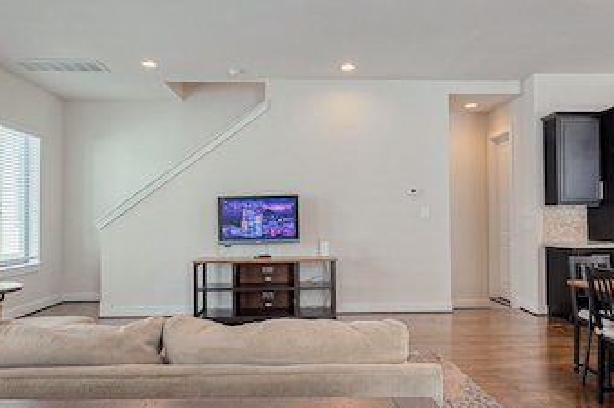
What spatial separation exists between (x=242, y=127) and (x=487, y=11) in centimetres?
311

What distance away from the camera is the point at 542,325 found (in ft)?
16.8

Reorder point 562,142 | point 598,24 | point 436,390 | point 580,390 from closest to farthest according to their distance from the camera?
point 436,390, point 580,390, point 598,24, point 562,142

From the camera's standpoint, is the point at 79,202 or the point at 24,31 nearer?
the point at 24,31

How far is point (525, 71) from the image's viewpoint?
18.7ft

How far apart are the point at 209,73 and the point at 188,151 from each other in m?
1.67

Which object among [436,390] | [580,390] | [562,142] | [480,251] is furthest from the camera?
[480,251]

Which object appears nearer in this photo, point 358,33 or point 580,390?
point 580,390

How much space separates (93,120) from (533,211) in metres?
6.12

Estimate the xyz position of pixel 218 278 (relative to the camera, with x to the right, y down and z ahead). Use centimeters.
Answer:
(-108, 92, 588)

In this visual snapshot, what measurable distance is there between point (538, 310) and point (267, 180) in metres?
3.61

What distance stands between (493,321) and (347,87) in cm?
327

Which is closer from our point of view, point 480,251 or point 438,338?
point 438,338

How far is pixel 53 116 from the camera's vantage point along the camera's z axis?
6.73 meters

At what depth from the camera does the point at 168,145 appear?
7.09m

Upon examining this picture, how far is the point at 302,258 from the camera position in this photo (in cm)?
543

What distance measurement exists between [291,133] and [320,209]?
1.01 m

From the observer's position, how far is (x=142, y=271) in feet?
19.6

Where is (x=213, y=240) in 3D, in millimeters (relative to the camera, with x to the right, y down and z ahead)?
(-1168, 460, 6019)

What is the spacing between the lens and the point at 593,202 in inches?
215

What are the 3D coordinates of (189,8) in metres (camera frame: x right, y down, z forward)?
(-0.95, -1.60, 3.97)

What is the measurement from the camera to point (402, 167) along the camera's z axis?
19.6 feet

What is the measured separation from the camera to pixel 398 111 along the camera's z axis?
19.7ft
